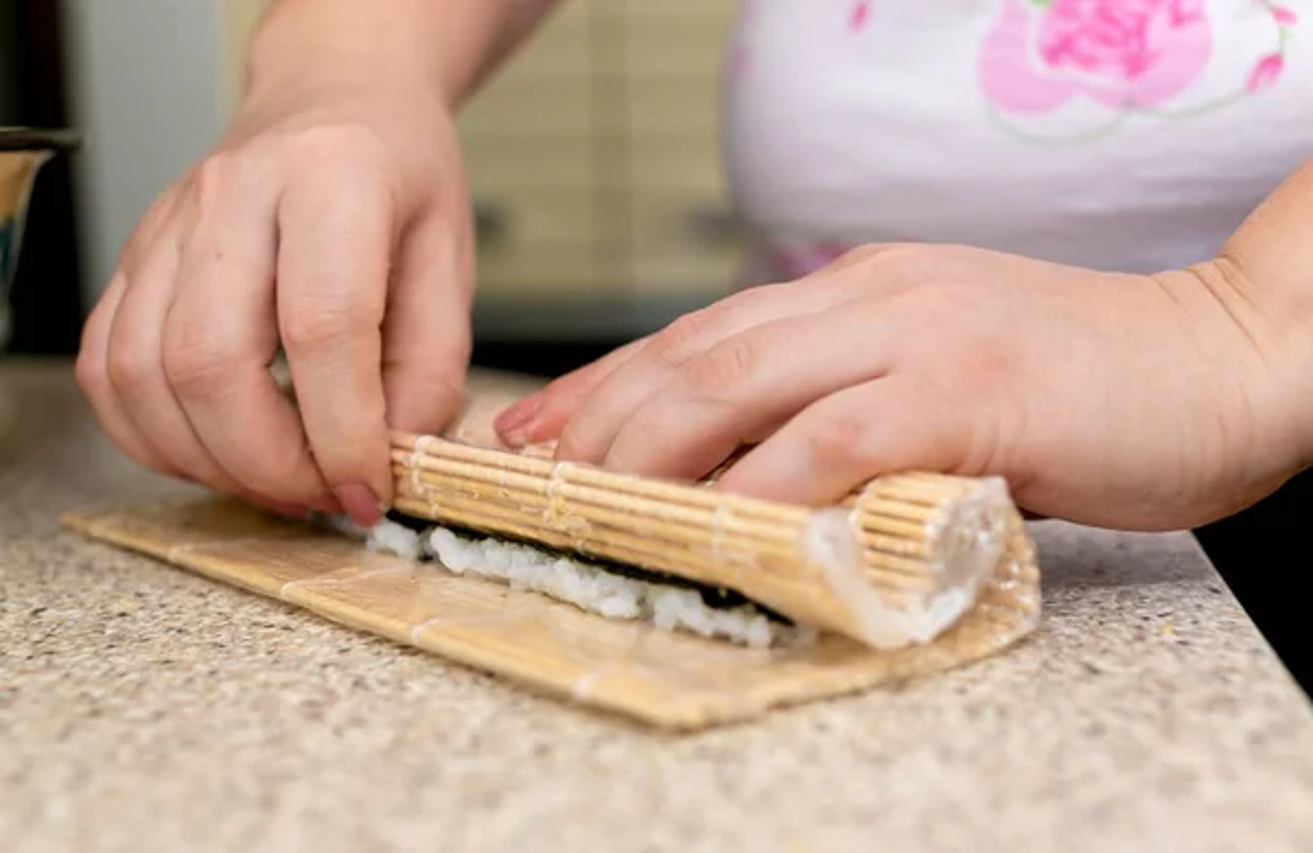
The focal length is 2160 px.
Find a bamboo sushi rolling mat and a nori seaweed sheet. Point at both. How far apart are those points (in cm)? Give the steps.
Bamboo sushi rolling mat: pixel (642, 541), depth ≈ 50.5 cm
Nori seaweed sheet: pixel (611, 567), depth ≈ 53.1 cm
Offset in the image plane ≈ 1.1 cm
Depth offset = 53.1 − 50.5 = 2.6 cm
Straight-line distance = √(offset in the image plane² + depth offset²) = √(1.1² + 2.6²) = 2.8 cm
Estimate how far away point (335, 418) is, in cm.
59.6
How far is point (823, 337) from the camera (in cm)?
51.4
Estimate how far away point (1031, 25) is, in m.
0.666
